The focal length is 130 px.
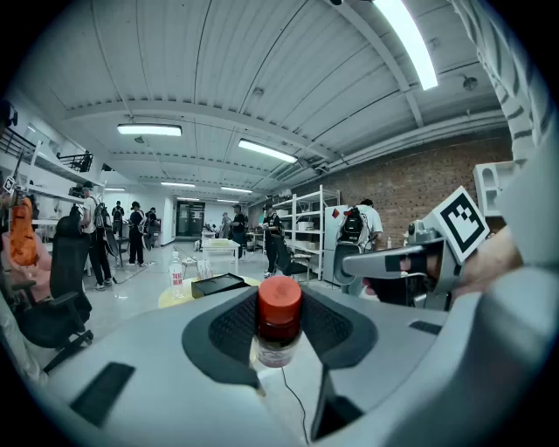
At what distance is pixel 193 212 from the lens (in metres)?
5.052

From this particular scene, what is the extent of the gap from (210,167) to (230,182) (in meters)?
1.667

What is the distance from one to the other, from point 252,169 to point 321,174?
2.034m

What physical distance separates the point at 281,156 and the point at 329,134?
3.456 feet

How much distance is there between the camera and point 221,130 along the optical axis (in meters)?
2.090

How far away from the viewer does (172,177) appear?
4.025 m

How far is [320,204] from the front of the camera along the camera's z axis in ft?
8.624

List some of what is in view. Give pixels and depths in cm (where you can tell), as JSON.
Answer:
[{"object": "box", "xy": [223, 284], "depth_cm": 60.2}, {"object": "red cap", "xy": [279, 299]}]

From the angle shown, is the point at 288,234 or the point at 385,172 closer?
the point at 385,172

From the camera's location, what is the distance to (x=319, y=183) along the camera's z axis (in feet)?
11.582

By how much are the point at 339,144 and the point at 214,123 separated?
2.528 m

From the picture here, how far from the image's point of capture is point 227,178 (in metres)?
4.551

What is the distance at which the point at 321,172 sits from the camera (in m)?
3.269

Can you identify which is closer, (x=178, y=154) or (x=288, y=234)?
(x=178, y=154)

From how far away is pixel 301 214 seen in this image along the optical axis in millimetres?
3172

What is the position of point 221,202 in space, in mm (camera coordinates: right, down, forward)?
(-2537, -885, 5476)

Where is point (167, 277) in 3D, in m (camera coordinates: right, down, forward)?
(-2.206, 1.090, 2.017)

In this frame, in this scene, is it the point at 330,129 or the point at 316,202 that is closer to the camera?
the point at 330,129
